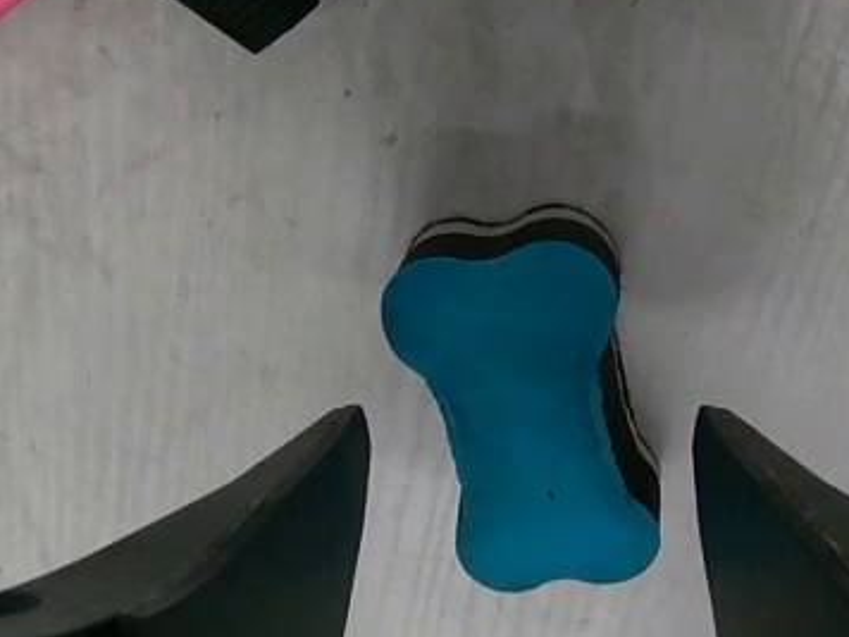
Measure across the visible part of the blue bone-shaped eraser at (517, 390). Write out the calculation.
True span ≈ 6.8 cm
Endpoints: (487, 224), (553, 580)
Span in pixels = √((553 - 487)² + (580 - 224)²) = 362 px
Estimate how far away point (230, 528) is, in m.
0.096
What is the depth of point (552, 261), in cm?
15.0
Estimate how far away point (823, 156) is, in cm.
15.6
